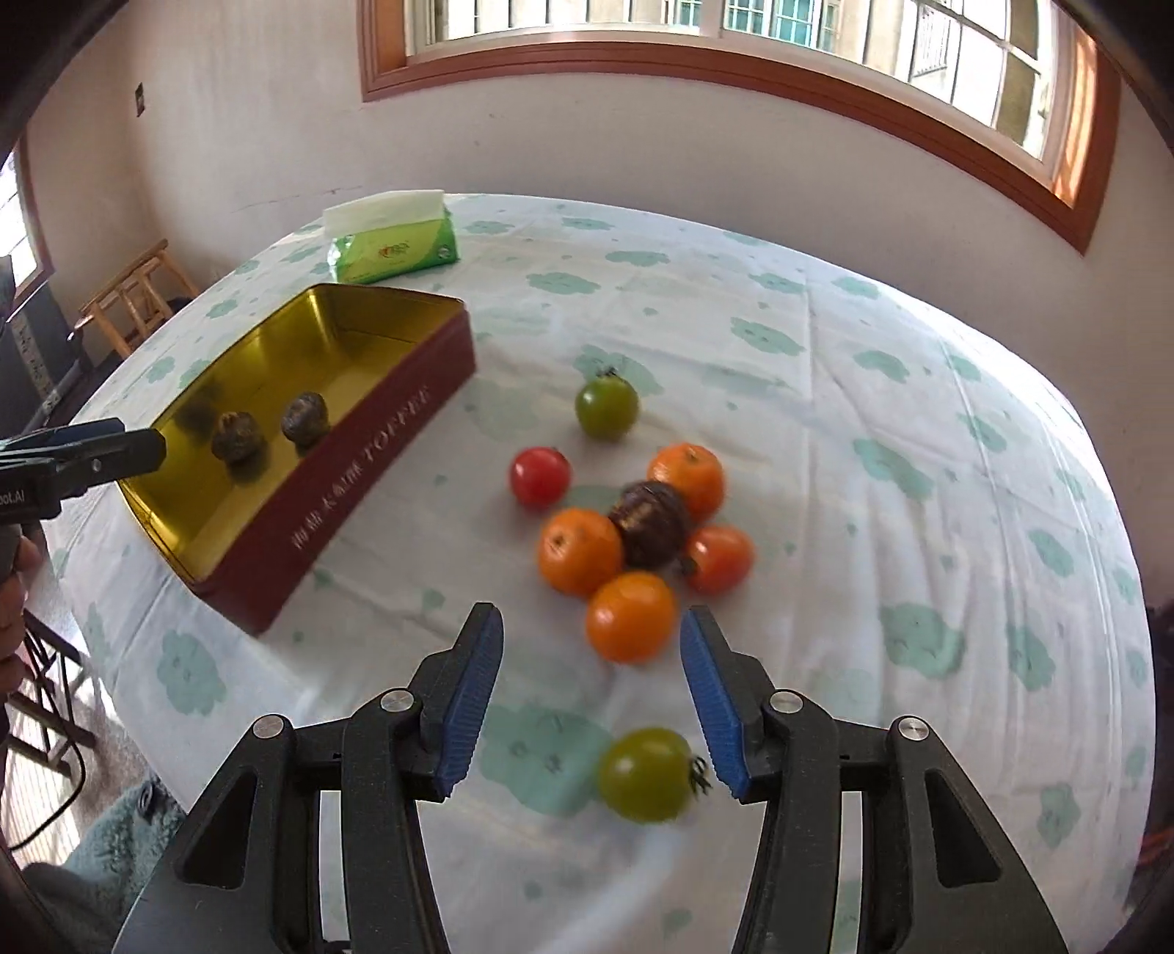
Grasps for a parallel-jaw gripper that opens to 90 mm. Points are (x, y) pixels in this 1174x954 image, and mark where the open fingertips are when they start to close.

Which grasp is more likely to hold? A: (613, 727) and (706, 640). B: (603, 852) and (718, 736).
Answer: B

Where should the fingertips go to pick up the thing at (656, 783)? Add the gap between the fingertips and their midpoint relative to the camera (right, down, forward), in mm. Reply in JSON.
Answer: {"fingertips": [[633, 710], [653, 845]], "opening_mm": 57, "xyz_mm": [21, 107, 147]}

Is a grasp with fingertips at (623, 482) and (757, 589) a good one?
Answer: Yes

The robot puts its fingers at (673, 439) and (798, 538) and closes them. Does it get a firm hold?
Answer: No

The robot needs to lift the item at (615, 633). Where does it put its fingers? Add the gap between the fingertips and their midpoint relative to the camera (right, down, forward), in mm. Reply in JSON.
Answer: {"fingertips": [[606, 496], [753, 605]], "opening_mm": 89, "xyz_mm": [42, 25, 209]}

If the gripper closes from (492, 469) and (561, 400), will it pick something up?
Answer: No

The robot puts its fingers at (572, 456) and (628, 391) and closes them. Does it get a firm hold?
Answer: Yes

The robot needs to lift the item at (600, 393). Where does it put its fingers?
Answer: [[549, 402], [664, 448]]

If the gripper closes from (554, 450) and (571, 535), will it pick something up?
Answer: No

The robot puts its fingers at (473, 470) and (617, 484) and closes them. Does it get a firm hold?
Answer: Yes

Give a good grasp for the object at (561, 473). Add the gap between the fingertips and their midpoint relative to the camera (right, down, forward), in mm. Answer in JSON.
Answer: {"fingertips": [[489, 496], [592, 487]], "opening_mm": 53, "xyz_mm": [-24, -3, 230]}

